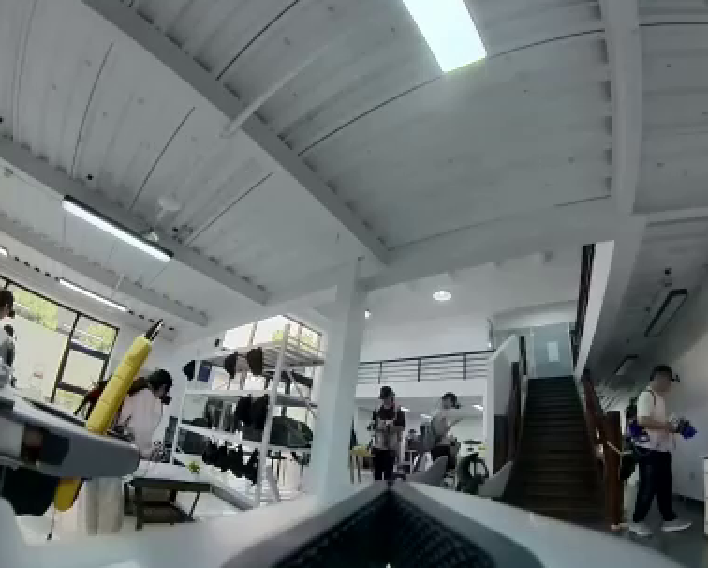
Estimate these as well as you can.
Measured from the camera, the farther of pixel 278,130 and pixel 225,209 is pixel 225,209.
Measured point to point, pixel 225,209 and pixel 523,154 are 2.4 m apart.
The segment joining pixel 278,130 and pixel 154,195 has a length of 1.5 m.
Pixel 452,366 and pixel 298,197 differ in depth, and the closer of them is pixel 298,197.
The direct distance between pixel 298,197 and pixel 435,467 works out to 2.2 m.
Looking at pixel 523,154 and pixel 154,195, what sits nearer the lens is pixel 523,154.
